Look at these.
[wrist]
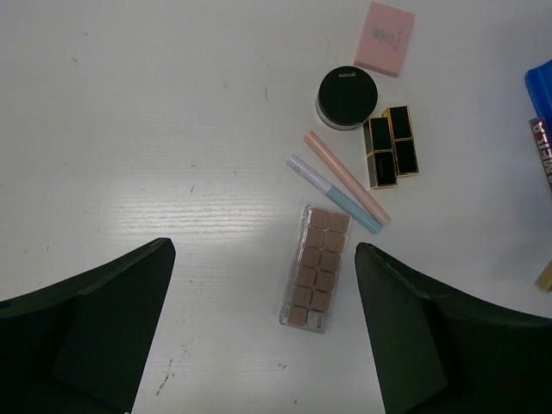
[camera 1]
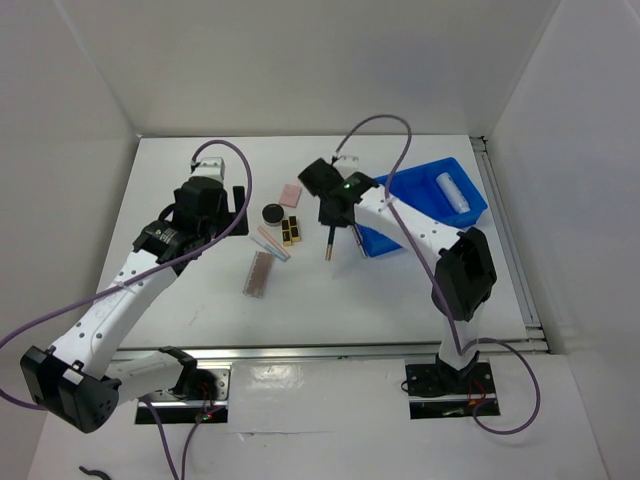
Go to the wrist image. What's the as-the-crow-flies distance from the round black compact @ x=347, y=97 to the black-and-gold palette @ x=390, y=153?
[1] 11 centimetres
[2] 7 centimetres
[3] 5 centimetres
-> [2]
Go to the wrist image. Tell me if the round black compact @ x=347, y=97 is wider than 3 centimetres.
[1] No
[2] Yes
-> [2]
